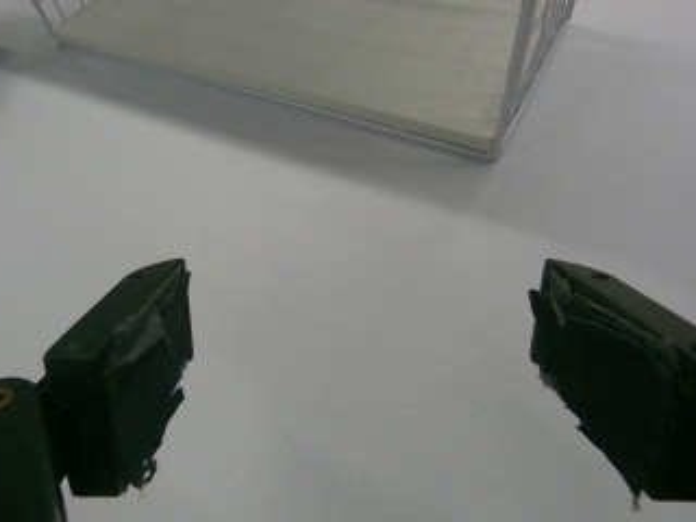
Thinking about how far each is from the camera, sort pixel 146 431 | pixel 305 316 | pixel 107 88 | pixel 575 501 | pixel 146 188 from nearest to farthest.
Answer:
pixel 146 431
pixel 575 501
pixel 305 316
pixel 146 188
pixel 107 88

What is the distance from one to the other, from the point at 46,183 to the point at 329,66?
0.669 feet

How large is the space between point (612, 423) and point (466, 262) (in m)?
0.163

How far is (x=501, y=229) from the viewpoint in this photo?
0.810ft

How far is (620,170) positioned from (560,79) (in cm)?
8.4

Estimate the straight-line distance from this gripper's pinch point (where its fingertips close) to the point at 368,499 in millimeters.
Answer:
107

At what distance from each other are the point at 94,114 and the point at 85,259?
0.140 m

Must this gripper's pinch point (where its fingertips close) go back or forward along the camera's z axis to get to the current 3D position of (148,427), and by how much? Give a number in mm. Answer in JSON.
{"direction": "back", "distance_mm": 39}

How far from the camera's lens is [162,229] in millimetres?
268

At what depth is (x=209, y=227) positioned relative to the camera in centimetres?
26.5

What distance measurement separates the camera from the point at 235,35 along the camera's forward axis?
35.6cm

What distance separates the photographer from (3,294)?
25.0cm

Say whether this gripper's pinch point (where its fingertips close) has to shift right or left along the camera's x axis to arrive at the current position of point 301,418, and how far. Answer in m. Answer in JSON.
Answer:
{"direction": "left", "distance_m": 0.022}

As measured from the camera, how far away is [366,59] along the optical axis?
320mm

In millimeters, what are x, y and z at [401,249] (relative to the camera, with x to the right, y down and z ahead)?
(27, -6, 245)

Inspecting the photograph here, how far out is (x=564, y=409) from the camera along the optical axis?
0.193m

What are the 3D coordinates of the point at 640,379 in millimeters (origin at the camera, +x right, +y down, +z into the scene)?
(43, 17, 71)

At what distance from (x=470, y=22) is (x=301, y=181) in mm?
173

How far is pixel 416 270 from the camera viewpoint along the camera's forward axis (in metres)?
0.237

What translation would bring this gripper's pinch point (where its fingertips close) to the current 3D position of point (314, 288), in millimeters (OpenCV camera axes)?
(-19, 7, 124)

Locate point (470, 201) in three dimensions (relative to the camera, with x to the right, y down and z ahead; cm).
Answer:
(6.6, -3.2, 26.0)

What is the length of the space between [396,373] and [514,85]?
154 millimetres

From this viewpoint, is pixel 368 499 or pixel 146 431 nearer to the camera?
pixel 146 431

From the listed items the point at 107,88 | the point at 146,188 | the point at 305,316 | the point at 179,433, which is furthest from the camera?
the point at 107,88

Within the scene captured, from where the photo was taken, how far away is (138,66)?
369mm

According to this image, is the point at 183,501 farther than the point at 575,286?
Yes
